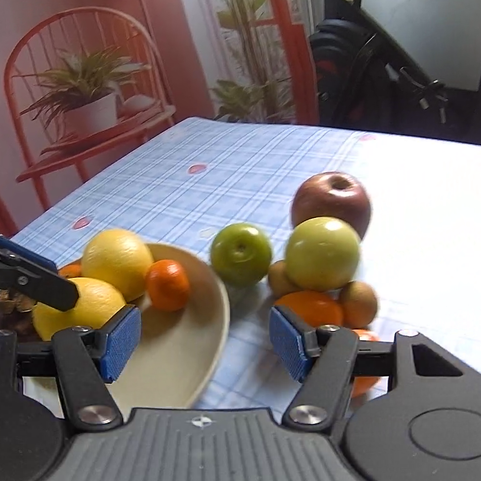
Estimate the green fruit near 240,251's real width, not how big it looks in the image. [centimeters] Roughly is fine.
4
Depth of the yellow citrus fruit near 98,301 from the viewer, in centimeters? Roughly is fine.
22
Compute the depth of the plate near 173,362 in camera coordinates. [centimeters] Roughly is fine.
22
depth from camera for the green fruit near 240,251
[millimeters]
243
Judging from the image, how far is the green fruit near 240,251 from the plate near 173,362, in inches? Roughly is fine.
3
